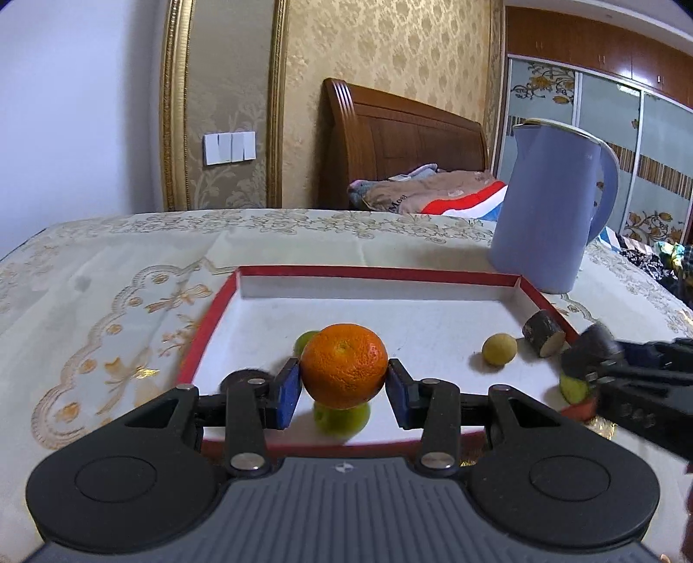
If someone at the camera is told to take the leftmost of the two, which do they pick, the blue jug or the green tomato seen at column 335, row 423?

The green tomato

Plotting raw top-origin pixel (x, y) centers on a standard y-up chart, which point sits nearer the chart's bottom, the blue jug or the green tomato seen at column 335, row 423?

The blue jug

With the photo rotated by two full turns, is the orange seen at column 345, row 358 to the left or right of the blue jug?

Left

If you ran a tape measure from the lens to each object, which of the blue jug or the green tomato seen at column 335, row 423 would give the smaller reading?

The green tomato

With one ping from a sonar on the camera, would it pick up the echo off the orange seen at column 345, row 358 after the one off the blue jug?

No

